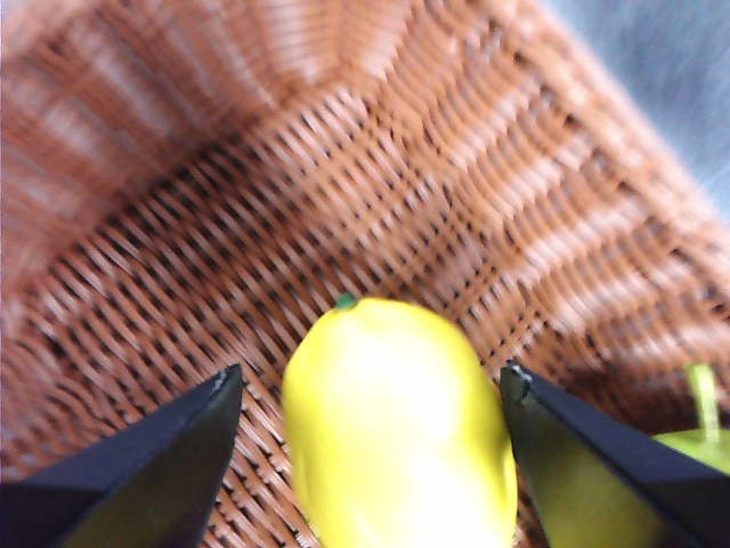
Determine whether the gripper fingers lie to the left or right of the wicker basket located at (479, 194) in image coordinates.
Left

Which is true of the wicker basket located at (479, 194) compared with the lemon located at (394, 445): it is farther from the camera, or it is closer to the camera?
Farther

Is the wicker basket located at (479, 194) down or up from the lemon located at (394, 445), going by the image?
Up

